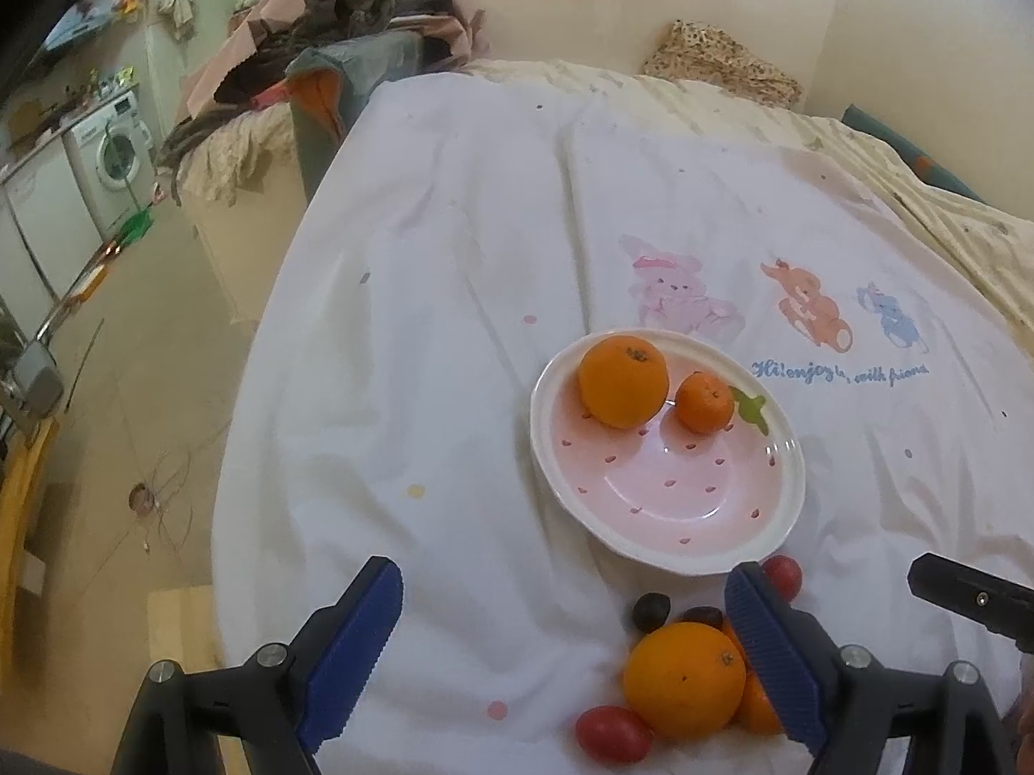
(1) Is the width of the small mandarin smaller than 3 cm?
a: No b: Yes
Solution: a
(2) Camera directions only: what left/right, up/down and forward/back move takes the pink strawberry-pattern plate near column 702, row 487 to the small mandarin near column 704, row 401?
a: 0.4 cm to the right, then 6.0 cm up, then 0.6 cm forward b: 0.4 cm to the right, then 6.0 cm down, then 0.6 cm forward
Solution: a
